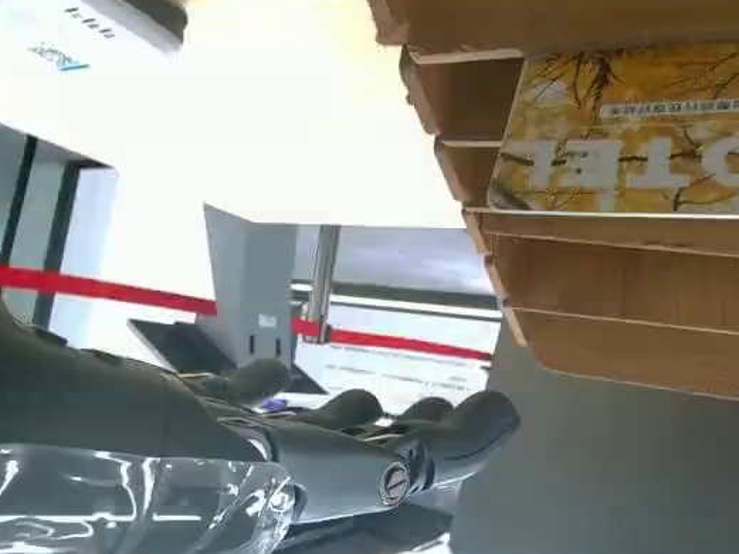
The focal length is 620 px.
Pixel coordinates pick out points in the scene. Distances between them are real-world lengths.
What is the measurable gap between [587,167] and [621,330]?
0.130m

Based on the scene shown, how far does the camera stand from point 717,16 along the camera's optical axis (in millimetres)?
98

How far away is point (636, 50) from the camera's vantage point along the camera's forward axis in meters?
0.107

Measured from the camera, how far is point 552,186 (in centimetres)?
9.7

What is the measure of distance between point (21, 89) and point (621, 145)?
43.9cm

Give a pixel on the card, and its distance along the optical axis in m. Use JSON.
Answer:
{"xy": [699, 122], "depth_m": 0.093}

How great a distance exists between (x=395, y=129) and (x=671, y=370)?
248mm

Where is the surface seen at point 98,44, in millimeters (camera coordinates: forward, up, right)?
(265, 102, -119)

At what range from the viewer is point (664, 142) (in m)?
0.094

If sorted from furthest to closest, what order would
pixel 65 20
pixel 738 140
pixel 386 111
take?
pixel 386 111
pixel 65 20
pixel 738 140

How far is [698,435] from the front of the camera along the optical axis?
11.62 inches

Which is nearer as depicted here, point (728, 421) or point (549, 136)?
point (549, 136)

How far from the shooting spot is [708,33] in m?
0.099

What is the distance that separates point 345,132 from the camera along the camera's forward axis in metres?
0.421

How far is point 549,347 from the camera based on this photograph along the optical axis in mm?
220

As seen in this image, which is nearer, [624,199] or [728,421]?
[624,199]

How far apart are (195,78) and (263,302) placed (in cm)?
126.1

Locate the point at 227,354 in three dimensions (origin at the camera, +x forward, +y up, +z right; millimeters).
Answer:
(1537, -195, -355)
